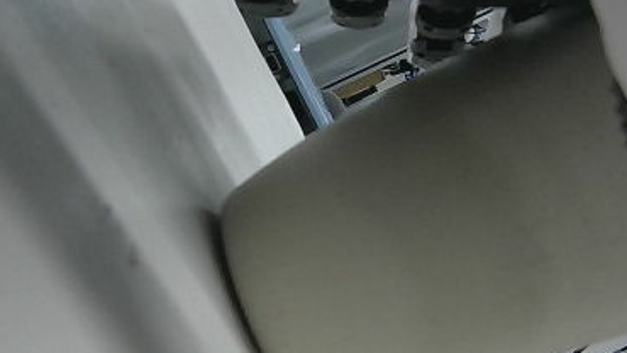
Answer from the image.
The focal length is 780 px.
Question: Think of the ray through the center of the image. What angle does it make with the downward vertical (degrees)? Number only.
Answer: 85

